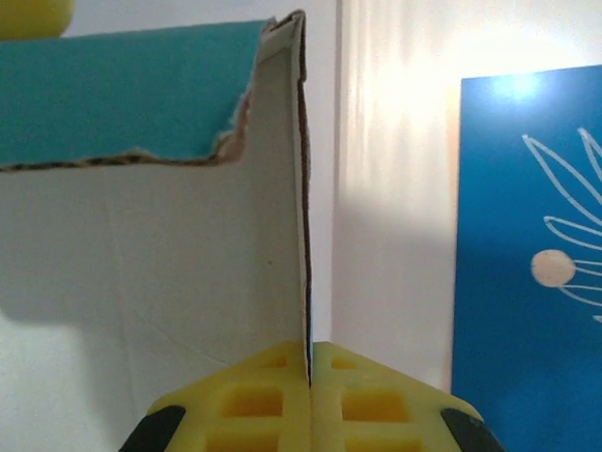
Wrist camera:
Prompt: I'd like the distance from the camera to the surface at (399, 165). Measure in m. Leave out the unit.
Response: 0.443

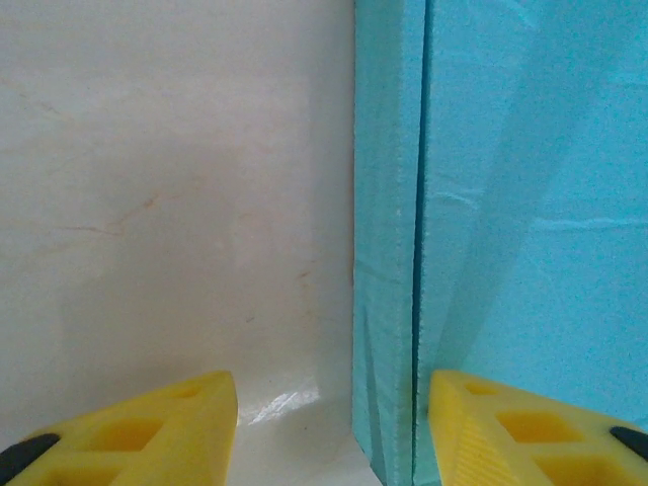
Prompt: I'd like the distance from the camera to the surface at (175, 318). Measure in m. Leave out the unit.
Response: 0.096

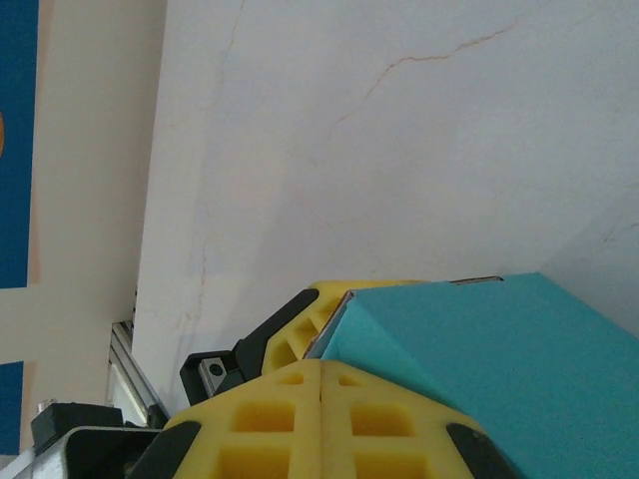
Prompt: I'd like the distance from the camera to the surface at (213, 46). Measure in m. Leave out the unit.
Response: 0.416

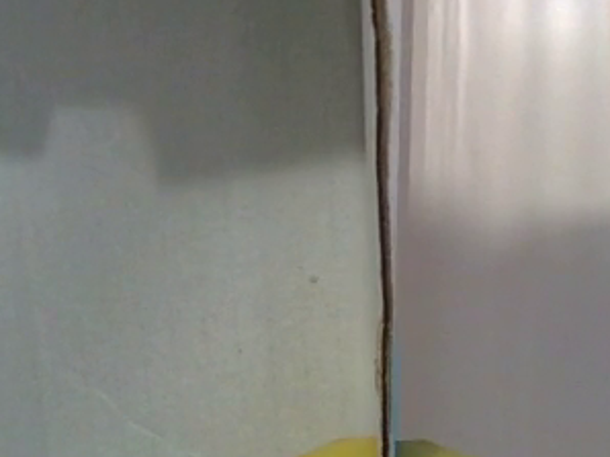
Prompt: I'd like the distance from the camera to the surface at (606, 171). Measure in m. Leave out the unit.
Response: 0.425

